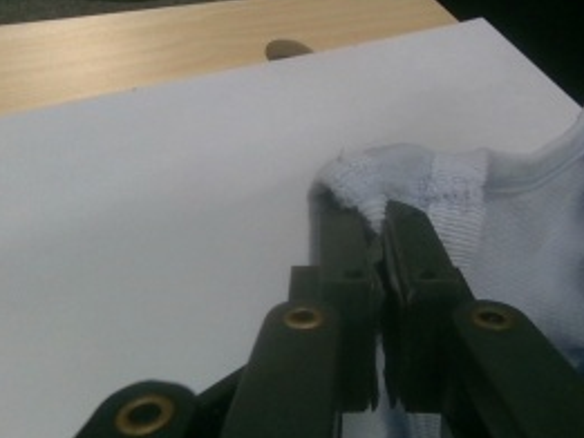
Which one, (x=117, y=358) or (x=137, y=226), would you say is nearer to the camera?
(x=117, y=358)

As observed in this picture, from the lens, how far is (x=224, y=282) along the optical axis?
0.841 ft

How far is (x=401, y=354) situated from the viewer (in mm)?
79

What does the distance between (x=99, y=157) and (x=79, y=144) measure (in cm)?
1.4

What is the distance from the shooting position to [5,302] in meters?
0.22

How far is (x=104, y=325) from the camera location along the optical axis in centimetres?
22.8

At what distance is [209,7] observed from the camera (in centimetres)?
41.1

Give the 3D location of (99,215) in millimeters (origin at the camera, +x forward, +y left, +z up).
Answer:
(257, 99, 2)

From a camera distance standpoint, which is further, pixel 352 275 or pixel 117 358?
pixel 117 358

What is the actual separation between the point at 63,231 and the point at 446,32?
39.8 cm

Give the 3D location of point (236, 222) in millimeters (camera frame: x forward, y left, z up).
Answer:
(279, 31, -2)

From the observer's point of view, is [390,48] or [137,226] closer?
[137,226]

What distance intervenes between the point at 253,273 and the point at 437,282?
0.631ft

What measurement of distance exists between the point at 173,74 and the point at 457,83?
0.25 meters

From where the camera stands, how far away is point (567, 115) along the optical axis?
18.02 inches

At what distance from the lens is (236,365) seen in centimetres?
23.5

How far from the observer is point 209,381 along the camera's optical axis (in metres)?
0.23

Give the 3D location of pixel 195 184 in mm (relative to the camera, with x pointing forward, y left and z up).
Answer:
(285, 55, 20)

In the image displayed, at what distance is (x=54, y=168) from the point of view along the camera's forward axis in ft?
0.87

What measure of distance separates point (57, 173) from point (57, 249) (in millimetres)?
46

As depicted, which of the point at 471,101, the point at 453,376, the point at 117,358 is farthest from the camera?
the point at 471,101

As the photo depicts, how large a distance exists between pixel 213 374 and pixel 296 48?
0.29 metres

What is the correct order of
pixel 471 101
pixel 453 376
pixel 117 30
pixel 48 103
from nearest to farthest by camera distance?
pixel 453 376
pixel 48 103
pixel 117 30
pixel 471 101
